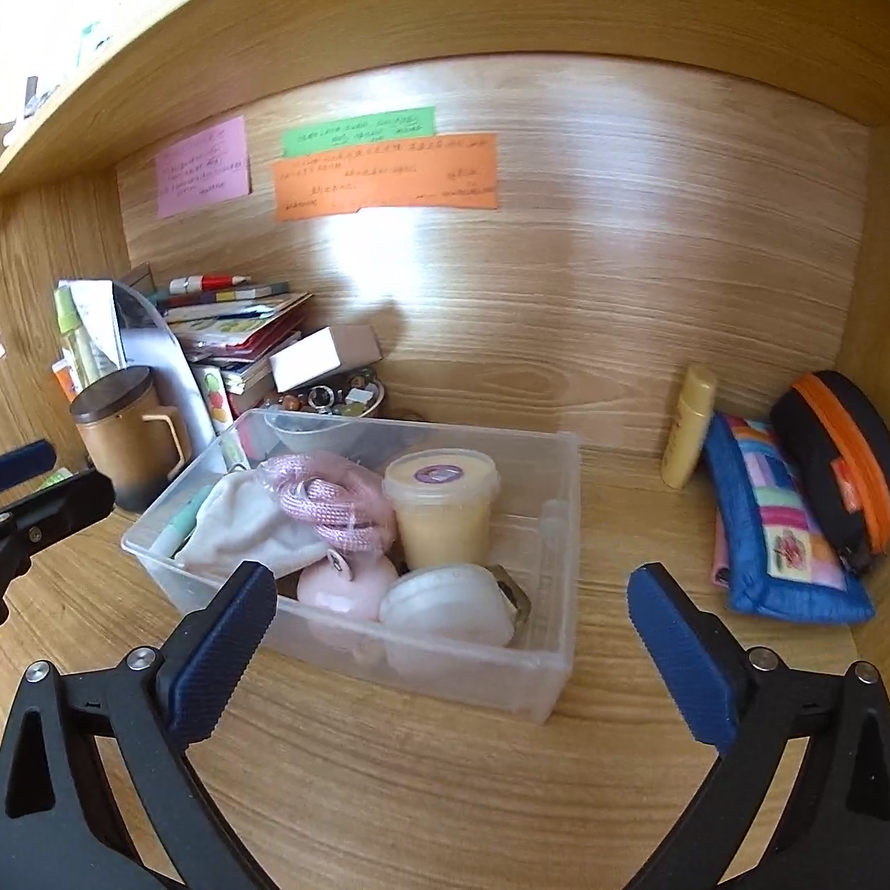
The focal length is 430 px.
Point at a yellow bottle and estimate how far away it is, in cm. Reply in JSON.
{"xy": [689, 425], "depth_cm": 30.2}
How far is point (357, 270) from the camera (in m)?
0.36
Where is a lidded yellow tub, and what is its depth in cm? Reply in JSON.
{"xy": [442, 502], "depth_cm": 22.9}
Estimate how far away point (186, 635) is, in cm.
7.0
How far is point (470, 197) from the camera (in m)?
0.30
